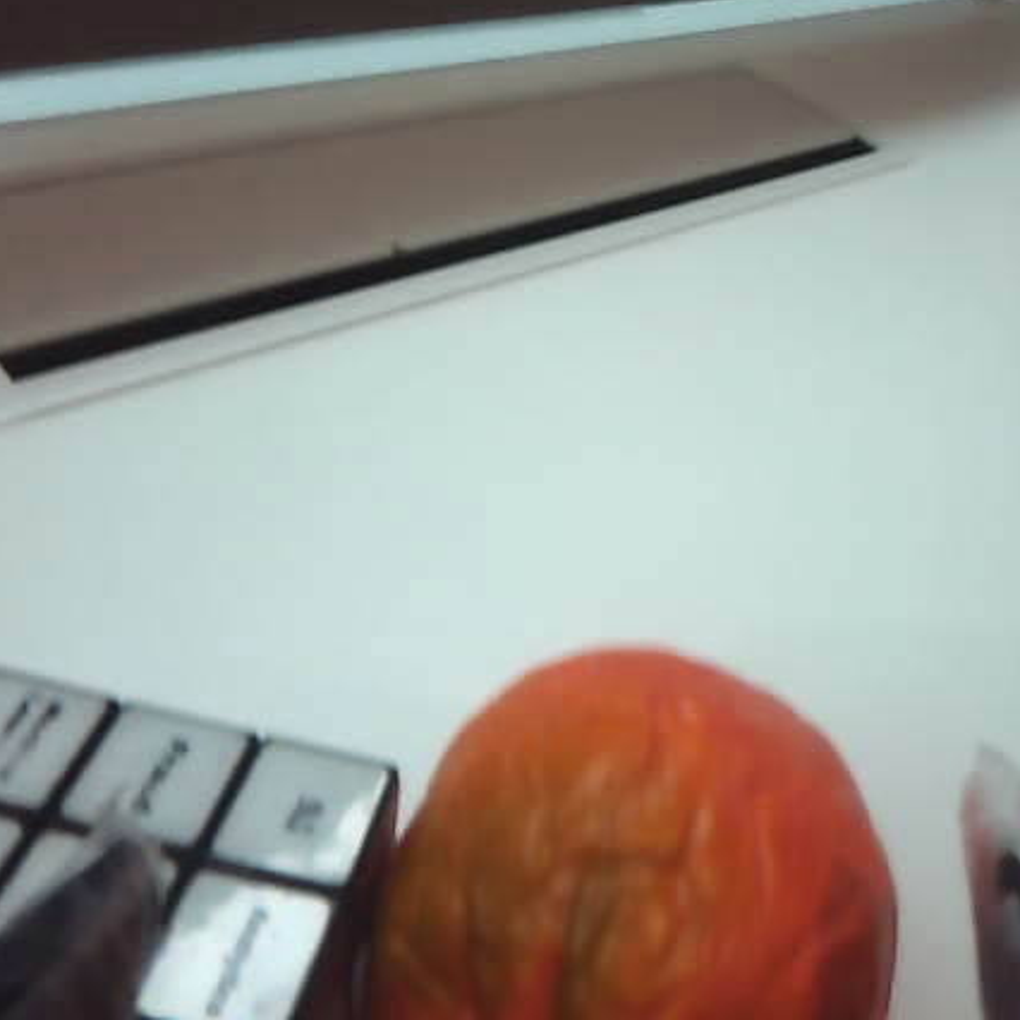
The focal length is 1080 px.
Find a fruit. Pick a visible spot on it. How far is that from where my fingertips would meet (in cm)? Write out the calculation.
Where the fingertips would meet: pixel (553, 883), depth: about 9.5 cm
Fruit: pixel (642, 841), depth: about 13.0 cm
Ahead = object depth - fingertip depth = 13.0 - 9.5 = 3.5 cm
Right of the fingertips: about 0.7 cm
Down from the fingertips: about 0.9 cm
Straight-line distance = sqrt(ahead^2 + right^2 + down^2) = sqrt(3.5^2 + 0.7^2 + 0.9^2) = 3.7 cm
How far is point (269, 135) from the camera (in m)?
0.40
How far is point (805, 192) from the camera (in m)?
0.46
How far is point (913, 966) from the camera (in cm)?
20.1
